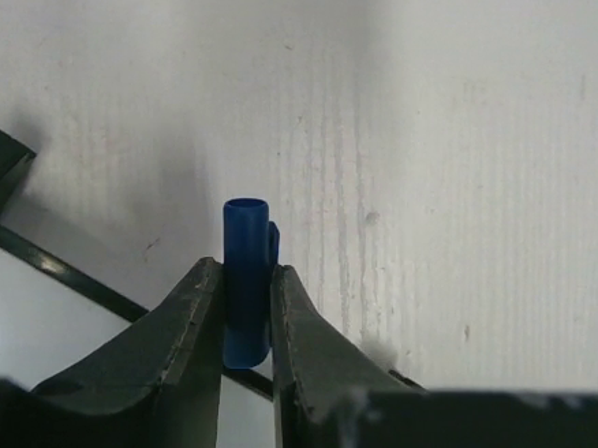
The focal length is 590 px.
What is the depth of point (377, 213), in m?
0.204
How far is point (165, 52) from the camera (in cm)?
18.5
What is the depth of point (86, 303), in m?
0.163
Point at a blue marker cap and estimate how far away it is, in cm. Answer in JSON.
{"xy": [247, 228], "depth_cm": 13.9}
